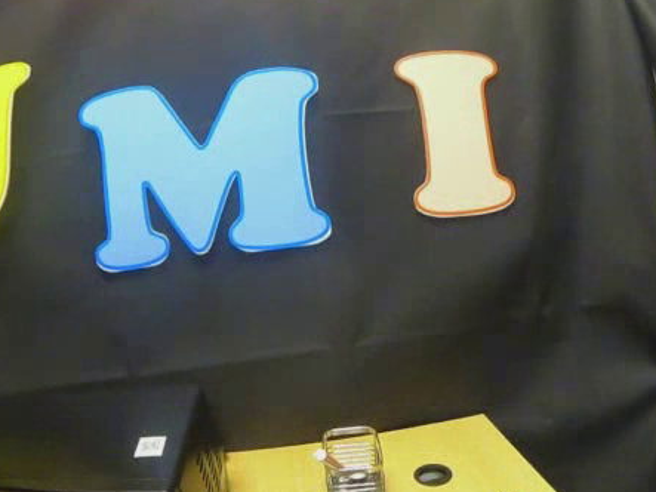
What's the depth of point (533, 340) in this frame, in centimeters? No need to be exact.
about 75 cm
